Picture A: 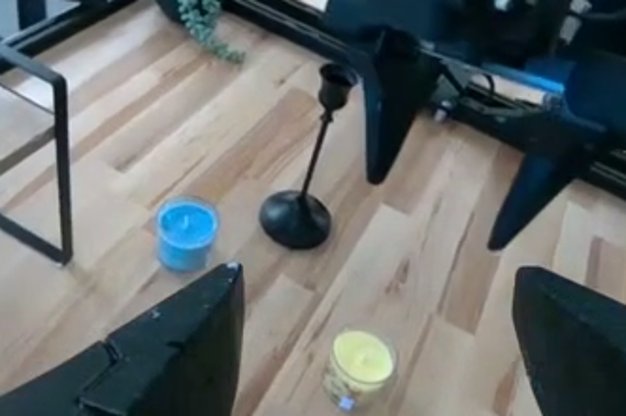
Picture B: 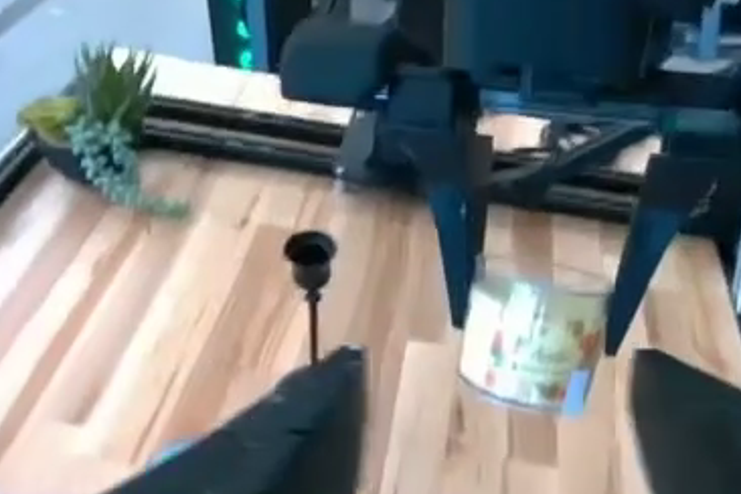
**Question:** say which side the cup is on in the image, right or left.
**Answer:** right

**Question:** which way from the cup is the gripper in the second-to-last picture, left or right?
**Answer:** right

